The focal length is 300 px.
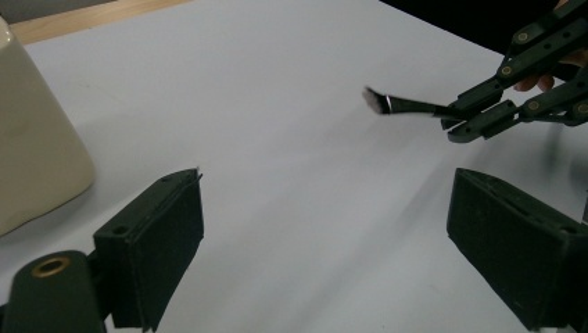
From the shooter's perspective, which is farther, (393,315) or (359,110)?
(359,110)

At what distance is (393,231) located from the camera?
0.731 feet

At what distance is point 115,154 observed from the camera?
0.775 feet

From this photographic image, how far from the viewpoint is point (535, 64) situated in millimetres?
180

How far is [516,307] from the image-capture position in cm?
6.9

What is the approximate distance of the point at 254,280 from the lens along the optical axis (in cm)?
18.8

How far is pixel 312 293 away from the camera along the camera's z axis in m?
0.188

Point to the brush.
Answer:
(405, 104)

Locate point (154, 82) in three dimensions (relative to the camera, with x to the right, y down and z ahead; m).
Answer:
(-0.138, -0.083, 0.297)

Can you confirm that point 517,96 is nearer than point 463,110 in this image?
No

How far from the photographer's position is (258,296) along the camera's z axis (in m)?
0.183

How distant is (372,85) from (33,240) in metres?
0.324

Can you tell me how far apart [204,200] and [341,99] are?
17.7cm

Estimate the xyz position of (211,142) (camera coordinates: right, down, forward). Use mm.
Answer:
(-71, -21, 256)

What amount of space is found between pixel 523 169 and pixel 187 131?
12.18 inches

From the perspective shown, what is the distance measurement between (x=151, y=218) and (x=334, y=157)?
0.677 feet

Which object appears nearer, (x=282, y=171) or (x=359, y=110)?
(x=282, y=171)

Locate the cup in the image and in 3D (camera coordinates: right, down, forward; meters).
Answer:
[33,139], at (-0.138, -0.015, 0.159)

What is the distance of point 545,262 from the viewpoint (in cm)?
6.1
